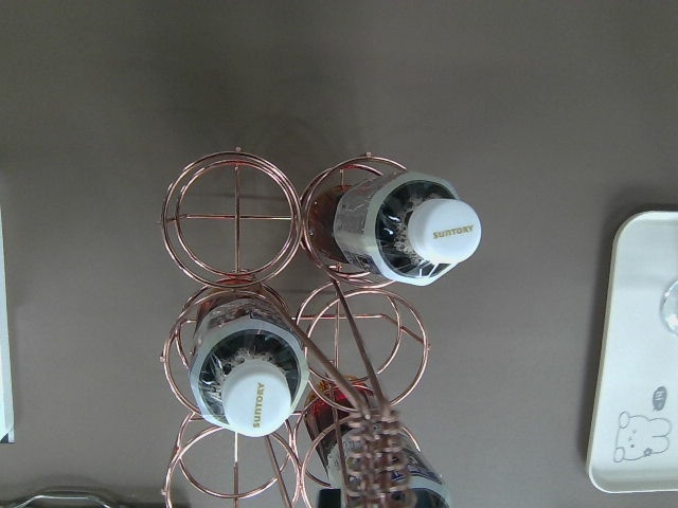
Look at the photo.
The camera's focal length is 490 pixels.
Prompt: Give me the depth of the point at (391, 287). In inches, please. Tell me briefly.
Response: Approximately 18.5 inches.

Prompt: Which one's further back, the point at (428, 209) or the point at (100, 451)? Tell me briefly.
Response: That would be the point at (100, 451).

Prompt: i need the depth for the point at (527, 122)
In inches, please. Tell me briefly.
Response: Close to 17.9 inches.

